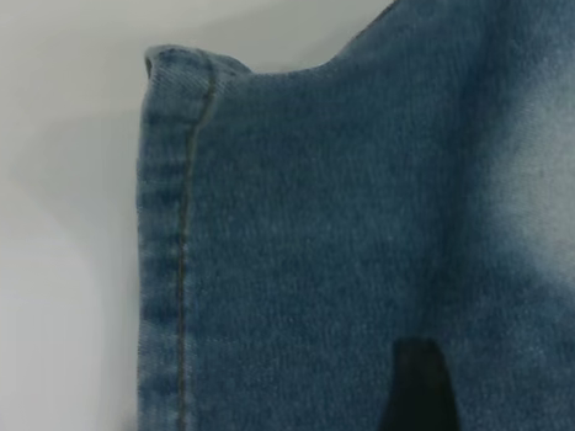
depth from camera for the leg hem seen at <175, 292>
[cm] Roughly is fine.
~24 cm.

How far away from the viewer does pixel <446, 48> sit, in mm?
~244 mm.

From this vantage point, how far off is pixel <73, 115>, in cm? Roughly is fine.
~28 cm.

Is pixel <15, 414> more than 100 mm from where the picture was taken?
Yes.

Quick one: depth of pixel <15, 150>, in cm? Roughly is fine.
~28 cm.

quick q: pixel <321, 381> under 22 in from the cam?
Yes.

